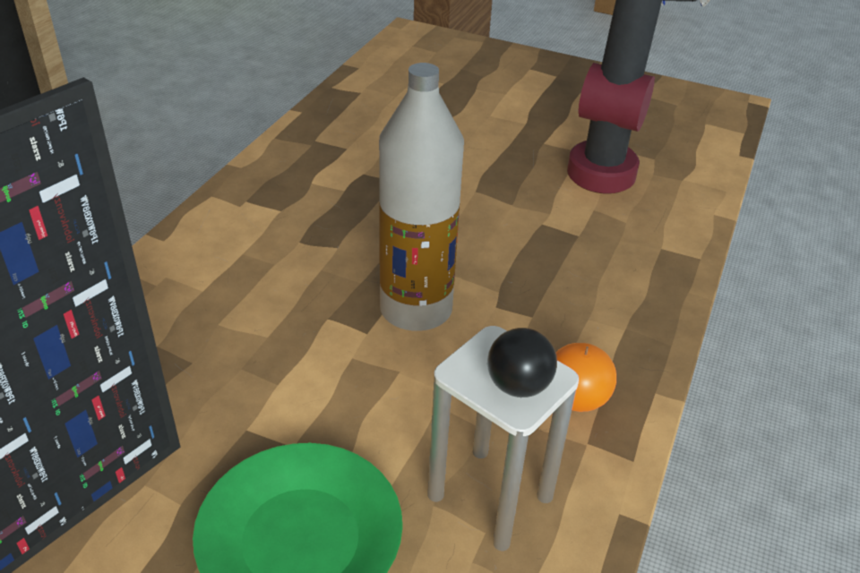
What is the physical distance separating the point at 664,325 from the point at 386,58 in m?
0.768

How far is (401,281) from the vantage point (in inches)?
38.16

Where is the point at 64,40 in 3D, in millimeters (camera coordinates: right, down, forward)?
(-1244, -836, 2940)

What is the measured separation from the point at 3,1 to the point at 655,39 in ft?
6.945

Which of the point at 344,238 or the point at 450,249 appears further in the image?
the point at 344,238

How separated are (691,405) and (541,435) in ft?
3.218

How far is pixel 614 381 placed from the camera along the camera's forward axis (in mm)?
905

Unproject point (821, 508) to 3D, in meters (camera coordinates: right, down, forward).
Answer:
(0.725, 0.410, 1.601)

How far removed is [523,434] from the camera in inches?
27.11

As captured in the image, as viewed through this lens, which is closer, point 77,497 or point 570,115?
point 77,497

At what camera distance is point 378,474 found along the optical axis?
829 mm

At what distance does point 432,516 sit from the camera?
823mm

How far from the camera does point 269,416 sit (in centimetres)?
90.8

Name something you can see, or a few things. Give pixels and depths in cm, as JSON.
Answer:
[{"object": "ball", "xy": [521, 363], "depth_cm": 67.4}]

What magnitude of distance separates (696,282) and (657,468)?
313mm

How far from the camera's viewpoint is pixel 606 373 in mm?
892

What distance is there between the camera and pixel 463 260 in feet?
3.662

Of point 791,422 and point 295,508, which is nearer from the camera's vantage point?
point 295,508
